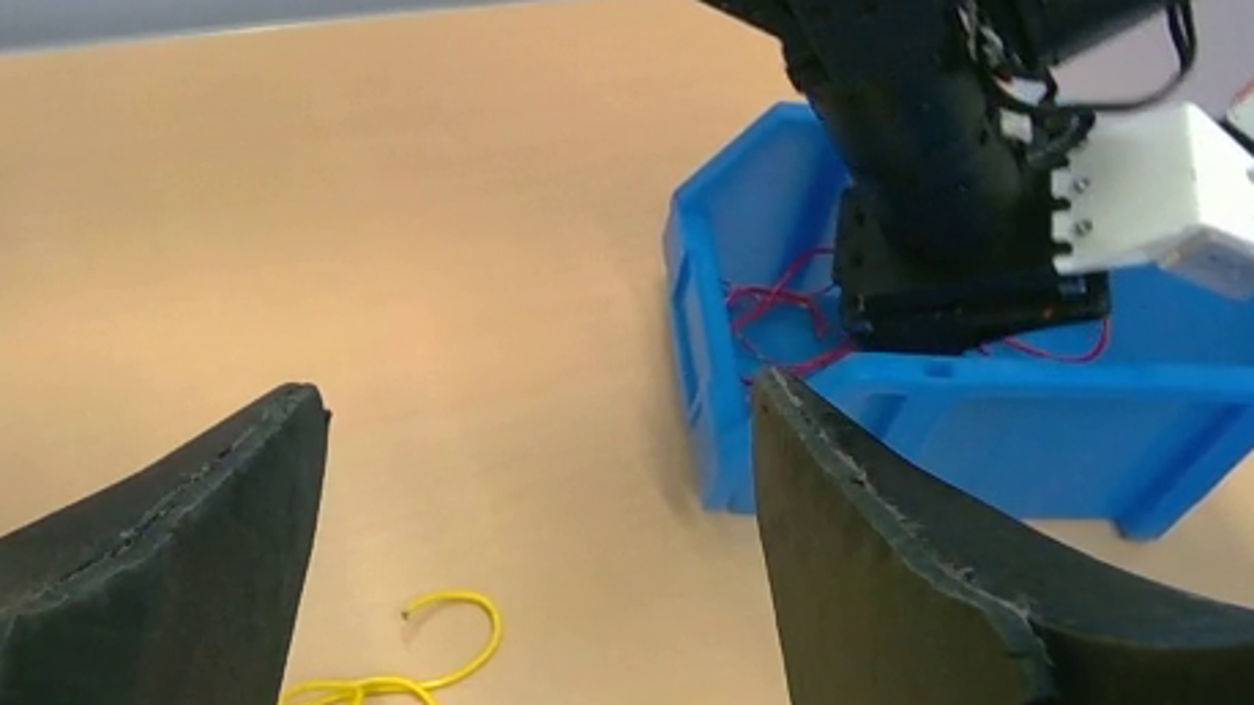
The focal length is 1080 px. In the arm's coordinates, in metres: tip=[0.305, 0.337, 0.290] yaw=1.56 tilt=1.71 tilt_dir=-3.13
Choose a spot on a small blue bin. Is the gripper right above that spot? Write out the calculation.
Small blue bin: pixel (1124, 438)
Going straight down, the gripper lands: below the image
Error right in the image ≈ 0.242 m
Error up in the image ≈ 0.160 m
Image right, in the arm's axes = (cos(yaw), sin(yaw)) = (cos(1.56), sin(1.56)) = (0.011, 1.000)
Image up, in the arm's axes = (-sin(yaw), cos(yaw)) = (-1.000, 0.011)
Move = error right × image right + error up × image up = 0.242 × (0.011, 1.000) + 0.160 × (-1.000, 0.011) = (-0.157, 0.244) m
Goal = tip + move = (0.305, 0.337) + (-0.157, 0.244) = (0.148, 0.581) m
Length of the move = √((-0.157)² + 0.244²) = 0.290 m
Lined up (within 0.02 m)? 0.290 ≥ 0.02, so no
